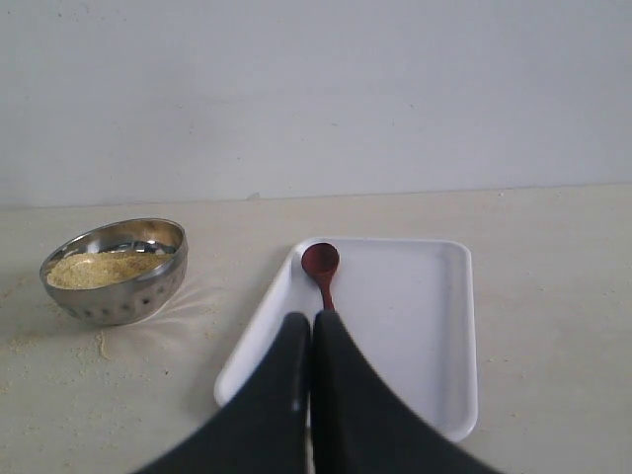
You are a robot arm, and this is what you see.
Report the depth value at point column 241, row 34.
[A] 0.617 m [B] 1.098 m
[A] 0.617 m
Report the depth value at point column 548, row 203.
[A] 1.050 m [B] 0.617 m
[B] 0.617 m
Report the depth value at point column 341, row 410.
[A] 0.205 m [B] 0.338 m [C] 0.075 m [D] 0.124 m
[C] 0.075 m
Report the depth value at point column 304, row 330.
[A] 0.495 m [B] 0.104 m [C] 0.227 m
[B] 0.104 m
Report the depth value at point column 363, row 70.
[A] 1.609 m [B] 0.615 m [C] 0.995 m
[B] 0.615 m
